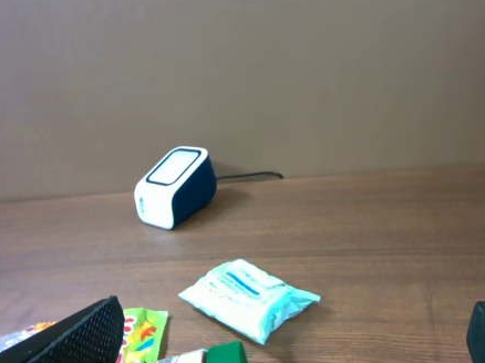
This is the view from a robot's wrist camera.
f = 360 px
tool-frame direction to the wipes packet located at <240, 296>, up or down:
down
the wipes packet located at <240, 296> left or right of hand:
left
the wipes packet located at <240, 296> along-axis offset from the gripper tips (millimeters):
199
